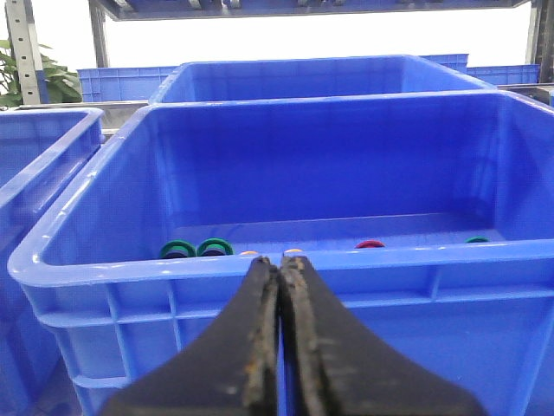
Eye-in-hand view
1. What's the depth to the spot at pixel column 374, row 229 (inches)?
20.8 inches
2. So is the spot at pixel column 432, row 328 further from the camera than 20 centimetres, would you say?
Yes
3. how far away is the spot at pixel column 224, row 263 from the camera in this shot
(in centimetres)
20.9 centimetres
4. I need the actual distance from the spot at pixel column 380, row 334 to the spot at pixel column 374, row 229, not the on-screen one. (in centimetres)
30.1 centimetres
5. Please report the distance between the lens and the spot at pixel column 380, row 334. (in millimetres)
236 millimetres
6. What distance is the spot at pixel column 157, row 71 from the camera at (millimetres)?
1364 millimetres
